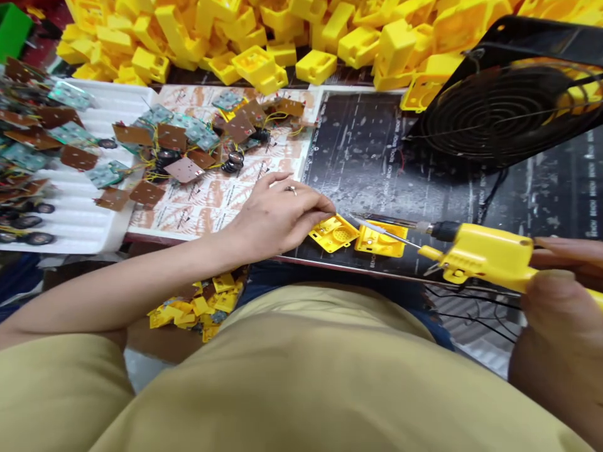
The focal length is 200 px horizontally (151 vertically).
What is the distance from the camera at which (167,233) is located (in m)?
0.26

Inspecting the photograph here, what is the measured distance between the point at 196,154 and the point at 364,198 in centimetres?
23.1

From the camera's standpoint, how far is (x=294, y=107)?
27.0 cm

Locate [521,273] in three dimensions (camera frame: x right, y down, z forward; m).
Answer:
(0.130, 0.037, 0.129)

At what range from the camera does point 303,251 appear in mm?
240

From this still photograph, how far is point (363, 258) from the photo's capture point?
233 millimetres

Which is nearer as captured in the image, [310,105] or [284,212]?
[284,212]

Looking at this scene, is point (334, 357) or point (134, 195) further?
point (134, 195)

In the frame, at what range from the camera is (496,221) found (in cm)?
23.5

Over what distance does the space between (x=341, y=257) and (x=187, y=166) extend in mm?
247

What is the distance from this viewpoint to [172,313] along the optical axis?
1.405 feet

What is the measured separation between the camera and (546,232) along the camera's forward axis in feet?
0.76

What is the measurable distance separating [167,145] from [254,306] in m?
0.33

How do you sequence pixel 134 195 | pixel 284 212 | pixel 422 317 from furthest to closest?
pixel 422 317
pixel 134 195
pixel 284 212

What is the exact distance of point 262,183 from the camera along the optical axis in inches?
7.88

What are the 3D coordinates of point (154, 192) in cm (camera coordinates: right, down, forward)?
(-19.9, -6.1, 25.7)

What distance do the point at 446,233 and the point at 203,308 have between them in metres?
0.50

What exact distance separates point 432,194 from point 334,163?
0.13 meters

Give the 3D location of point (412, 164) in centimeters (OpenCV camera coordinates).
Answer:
(13.6, -10.0, 25.6)

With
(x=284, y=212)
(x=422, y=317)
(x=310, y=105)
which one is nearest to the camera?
(x=284, y=212)

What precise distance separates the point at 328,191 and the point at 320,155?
0.225 feet

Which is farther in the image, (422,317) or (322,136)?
(422,317)

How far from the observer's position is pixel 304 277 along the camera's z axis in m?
0.47
